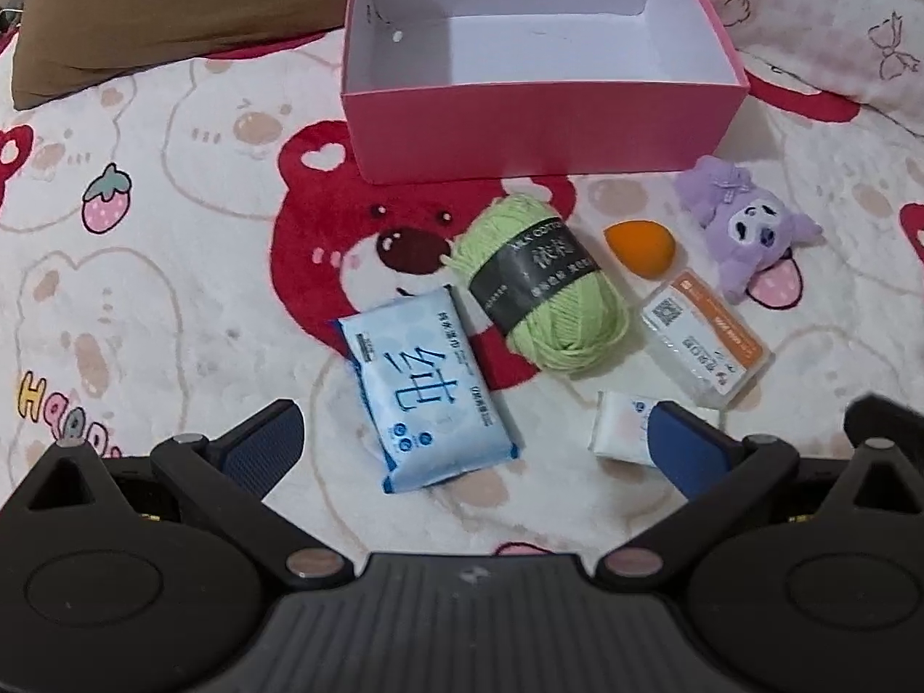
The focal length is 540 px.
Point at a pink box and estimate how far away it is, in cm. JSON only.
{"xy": [503, 51], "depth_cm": 47.9}
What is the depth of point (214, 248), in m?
0.398
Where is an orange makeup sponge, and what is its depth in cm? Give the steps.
Position in the image: (644, 245)
Opposite edges: (622, 222), (666, 270)
Apparent size = √((666 − 622)² + (270 − 222)²) = 65 px
Real size ≈ 4.7 cm
Distance from the camera = focal length × real size / apparent size = 540 × 4.7 / 65 = 39.0 cm
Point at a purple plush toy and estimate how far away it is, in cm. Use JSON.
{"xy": [749, 225], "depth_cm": 36.6}
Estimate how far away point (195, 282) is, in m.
0.384
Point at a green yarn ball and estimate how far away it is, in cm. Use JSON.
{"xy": [567, 333], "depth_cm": 31.0}
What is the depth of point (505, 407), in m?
0.341
